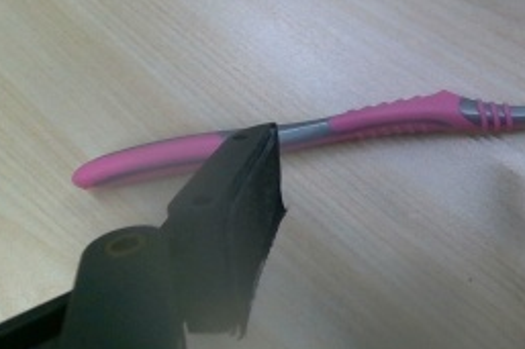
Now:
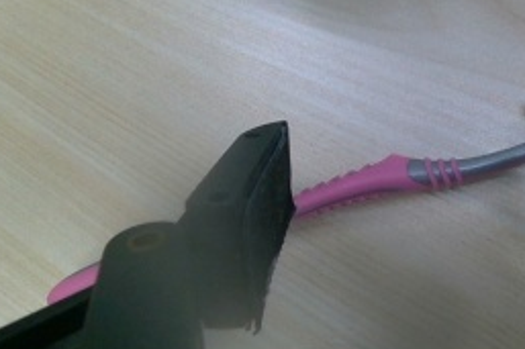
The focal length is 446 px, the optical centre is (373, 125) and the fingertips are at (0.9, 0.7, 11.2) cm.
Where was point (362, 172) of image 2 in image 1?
[411, 101]
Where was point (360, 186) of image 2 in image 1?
[408, 114]
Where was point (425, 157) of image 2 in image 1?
[477, 98]
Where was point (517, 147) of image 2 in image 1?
out of view
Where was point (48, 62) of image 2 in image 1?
out of view
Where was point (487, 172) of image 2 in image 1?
out of view
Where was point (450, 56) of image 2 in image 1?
[514, 9]
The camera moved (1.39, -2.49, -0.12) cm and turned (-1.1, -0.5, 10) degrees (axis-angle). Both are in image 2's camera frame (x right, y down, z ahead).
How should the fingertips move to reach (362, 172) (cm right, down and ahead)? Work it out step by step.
Same point in image 1: (411, 101)
Lens distortion: small
Without the rotation = (411, 101) rotated by (1.1, 0.5, -10) degrees = (409, 86)
Parallax in y = 86 - 172 = -86 px
Pixels from centre = 86 - 125 = -39 px
Depth = (focal length * move down - pixels from centre * move ahead) / parallax = (446 * (-2.49) - (-39) * (-0.12)) / (-86) = (-1110.54 - 4.68) / (-86) = -1115.22 / (-86) = 13.0 cm
Right of the camera = (x - centre x) * depth / focal length = (362 - 373) * 13.0 / 446 = -0.3 cm
Down from the camera = (y - centre y) * depth / focal length = (172 - 125) * 13.0 / 446 = 1.4 cm
From the fingertips = (right, down, depth) - fingertips = (-0.3, 1.4, 13.0) - (0.9, 0.7, 11.2) = (-1.2, 0.7, 1.8) cm
Between the fingers? maybe
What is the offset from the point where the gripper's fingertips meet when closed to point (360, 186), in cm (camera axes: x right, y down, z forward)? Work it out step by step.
Same point in image 1: (408, 114)
Lens distortion: small
Without the rotation = (408, 114) rotated by (1.1, 0.5, -10) degrees = (409, 99)
Parallax in y = 99 - 186 = -87 px
Pixels from centre = 99 - 125 = -26 px
Depth = (focal length * move down - pixels from centre * move ahead) / parallax = (446 * (-2.49) - (-26) * (-0.12)) / (-87) = (-1110.54 - 3.12) / (-87) = -1113.66 / (-87) = 12.8 cm
Right of the camera = (x - centre x) * depth / focal length = (360 - 373) * 12.8 / 446 = -0.4 cm
Down from the camera = (y - centre y) * depth / focal length = (186 - 125) * 12.8 / 446 = 1.8 cm
From the fingertips = (right, down, depth) - fingertips = (-0.4, 1.8, 12.8) - (0.9, 0.7, 11.2) = (-1.3, 1.1, 1.6) cm
Between the fingers? maybe
